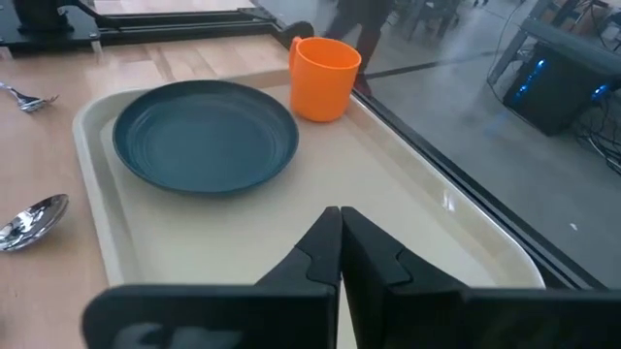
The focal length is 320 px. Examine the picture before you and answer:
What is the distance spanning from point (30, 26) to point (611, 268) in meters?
2.323

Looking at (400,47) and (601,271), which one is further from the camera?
(400,47)

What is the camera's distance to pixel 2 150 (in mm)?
321

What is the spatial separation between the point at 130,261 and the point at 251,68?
1.222 ft

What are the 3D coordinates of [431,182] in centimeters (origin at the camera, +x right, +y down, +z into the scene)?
(15.1, 1.3, 38.6)

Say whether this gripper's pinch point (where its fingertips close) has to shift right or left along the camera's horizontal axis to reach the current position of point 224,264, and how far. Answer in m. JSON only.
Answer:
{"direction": "left", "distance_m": 0.087}

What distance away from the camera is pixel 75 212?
287mm

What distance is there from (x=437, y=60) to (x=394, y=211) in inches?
122.40

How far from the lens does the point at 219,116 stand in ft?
1.310

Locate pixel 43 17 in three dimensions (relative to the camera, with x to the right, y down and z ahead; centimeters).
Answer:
(-38.0, -21.9, 44.0)

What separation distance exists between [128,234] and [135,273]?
0.140 ft

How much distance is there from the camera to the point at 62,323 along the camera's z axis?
0.226 meters

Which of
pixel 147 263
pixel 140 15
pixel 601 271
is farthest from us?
pixel 601 271

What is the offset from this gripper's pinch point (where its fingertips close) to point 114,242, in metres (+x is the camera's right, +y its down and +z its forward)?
(-0.169, 0.039, 0.142)

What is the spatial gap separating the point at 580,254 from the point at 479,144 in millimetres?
847

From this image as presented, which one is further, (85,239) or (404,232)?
(404,232)

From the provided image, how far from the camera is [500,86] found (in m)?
2.806

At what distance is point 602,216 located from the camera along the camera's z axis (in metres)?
1.830

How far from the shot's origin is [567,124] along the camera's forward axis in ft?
7.819

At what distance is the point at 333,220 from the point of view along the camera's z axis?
0.091m

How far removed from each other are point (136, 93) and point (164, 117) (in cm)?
6.1

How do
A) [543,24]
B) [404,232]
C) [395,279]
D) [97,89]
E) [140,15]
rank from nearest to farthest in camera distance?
[395,279]
[404,232]
[97,89]
[140,15]
[543,24]

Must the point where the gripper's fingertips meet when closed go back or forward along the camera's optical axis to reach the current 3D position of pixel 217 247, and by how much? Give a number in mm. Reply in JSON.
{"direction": "forward", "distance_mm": 179}

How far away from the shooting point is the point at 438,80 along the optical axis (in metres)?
2.711

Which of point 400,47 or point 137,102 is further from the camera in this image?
point 400,47

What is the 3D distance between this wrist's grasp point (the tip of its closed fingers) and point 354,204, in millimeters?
251

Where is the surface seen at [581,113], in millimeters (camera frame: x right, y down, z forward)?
(2084, -444, 2366)
